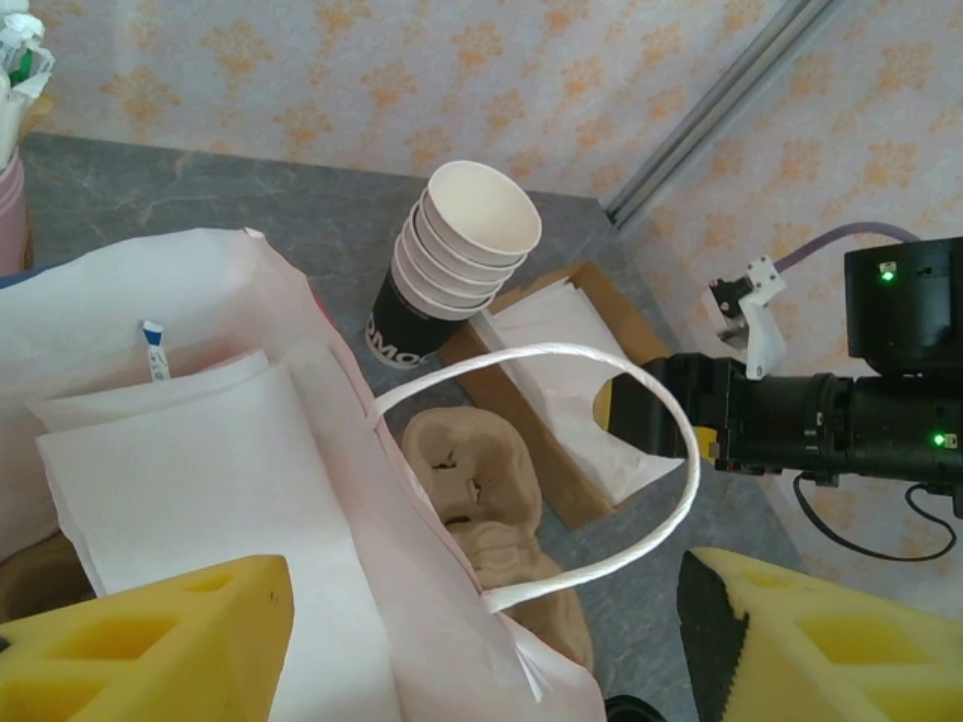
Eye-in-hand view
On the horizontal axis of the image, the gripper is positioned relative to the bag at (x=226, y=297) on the right.
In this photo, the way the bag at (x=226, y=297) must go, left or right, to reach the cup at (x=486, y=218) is right.
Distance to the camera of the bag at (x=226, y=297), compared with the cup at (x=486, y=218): closer.
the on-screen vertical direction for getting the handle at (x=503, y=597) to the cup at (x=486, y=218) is up
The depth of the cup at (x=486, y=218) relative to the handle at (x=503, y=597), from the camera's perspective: farther.
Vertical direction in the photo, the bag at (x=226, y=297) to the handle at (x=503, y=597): down.
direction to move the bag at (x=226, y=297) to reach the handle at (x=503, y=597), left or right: right
